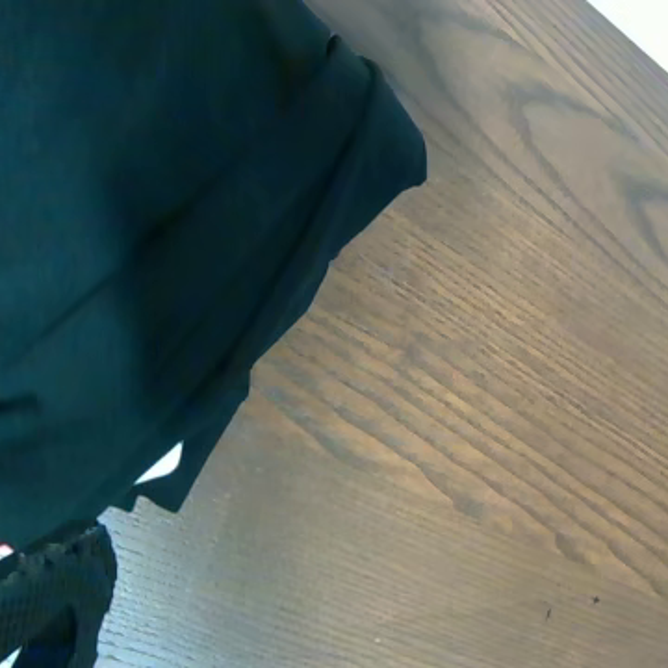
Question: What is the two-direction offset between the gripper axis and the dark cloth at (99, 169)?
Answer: 0.097 metres left, then 0.035 metres up

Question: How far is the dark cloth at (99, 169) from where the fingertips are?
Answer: 0.165 metres

